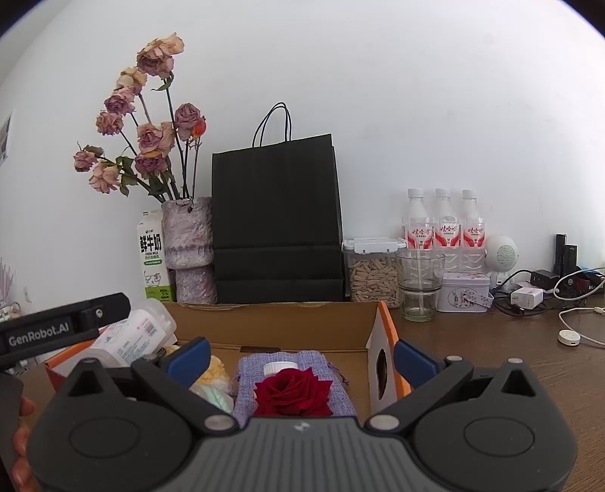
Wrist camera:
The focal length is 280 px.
Find the distance between point [145, 372] and the camera. No need to be exact.
=> 72 mm
In the actual world, point [410, 221] is how far from point [145, 372]? No need to be exact.
=> 535 mm
Please identify which of point [255, 334] and point [283, 263] is nearest the camera.
=> point [255, 334]
